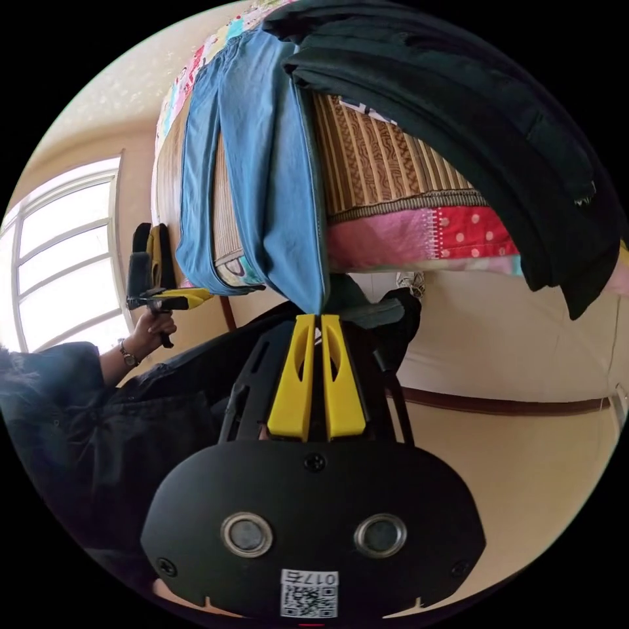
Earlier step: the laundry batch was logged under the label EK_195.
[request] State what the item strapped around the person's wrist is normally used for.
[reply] Telling the time
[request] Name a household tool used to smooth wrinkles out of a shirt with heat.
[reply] An iron
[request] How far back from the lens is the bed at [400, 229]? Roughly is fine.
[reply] 157 mm
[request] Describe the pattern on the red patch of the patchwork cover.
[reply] The red patch has light-coloured polka dots.
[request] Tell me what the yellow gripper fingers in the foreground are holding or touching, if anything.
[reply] The yellow fingers are at the lower edge of the blue garment and seem to be pinching it.
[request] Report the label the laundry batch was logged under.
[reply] The laundry batch was logged under the label EK_195.
